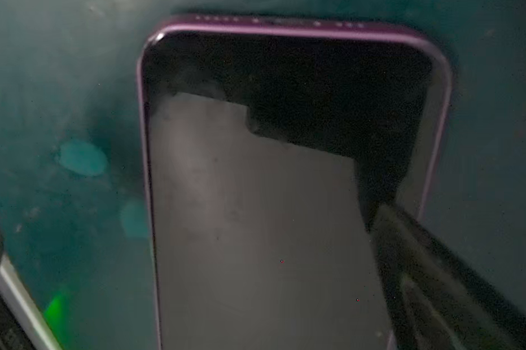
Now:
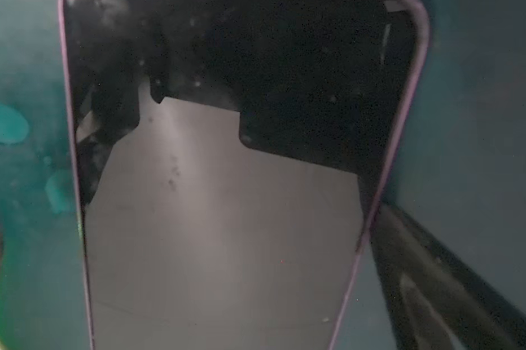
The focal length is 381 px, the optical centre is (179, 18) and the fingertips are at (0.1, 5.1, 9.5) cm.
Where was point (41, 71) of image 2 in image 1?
[120, 114]
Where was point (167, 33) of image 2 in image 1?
[229, 87]
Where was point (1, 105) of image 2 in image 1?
[85, 143]
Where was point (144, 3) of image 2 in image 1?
[209, 63]
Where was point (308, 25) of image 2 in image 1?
[349, 75]
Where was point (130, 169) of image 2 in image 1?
[198, 203]
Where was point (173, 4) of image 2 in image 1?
[234, 63]
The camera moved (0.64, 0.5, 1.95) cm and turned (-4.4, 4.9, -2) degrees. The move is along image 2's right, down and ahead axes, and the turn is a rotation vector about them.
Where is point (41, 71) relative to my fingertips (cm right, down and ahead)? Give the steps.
Match in image 1: (120, 114)
Lens distortion: small
Corrected for the turn = (120, 114) rotated by (4.4, -4.9, 2) degrees = (84, 82)
Shift in x = 84 - 41 = 43 px
Pixels from centre = 84 - 179 = -95 px
Depth = (focal length * move right - pixels from centre * move ahead) / shift = (381 * 0.64 - (-95) * 1.95) / 43 = (243.84 - (-185.25)) / 43 = 429.09 / 43 = 10.0 cm
Right of the camera = (x - centre x) * depth / focal length = (41 - 179) * 10.0 / 381 = -3.6 cm
Down from the camera = (y - centre y) * depth / focal length = (71 - 18) * 10.0 / 381 = 1.4 cm
Offset = (right, down, depth) - fingertips = (-3.6, 1.4, 10.0) - (0.1, 5.1, 9.5) = (-3.7, -3.7, 0.5) cm
Is that point where the fingertips would close? no
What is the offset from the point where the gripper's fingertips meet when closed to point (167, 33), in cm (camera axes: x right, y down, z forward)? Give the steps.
Match in image 1: (229, 87)
Lens distortion: small
Corrected for the turn = (229, 87) rotated by (4.4, -4.9, 2) degrees = (194, 58)
Shift in x = 194 - 167 = 27 px
Pixels from centre = 194 - 179 = 15 px
Depth = (focal length * move right - pixels from centre * move ahead) / shift = (381 * 0.64 - 15 * 1.95) / 27 = (243.84 - 29.25) / 27 = 214.59 / 27 = 7.9 cm
Right of the camera = (x - centre x) * depth / focal length = (167 - 179) * 7.9 / 381 = -0.2 cm
Down from the camera = (y - centre y) * depth / focal length = (33 - 18) * 7.9 / 381 = 0.3 cm
Offset = (right, down, depth) - fingertips = (-0.2, 0.3, 7.9) - (0.1, 5.1, 9.5) = (-0.3, -4.8, -1.6) cm
Is that point where the fingertips would close? no
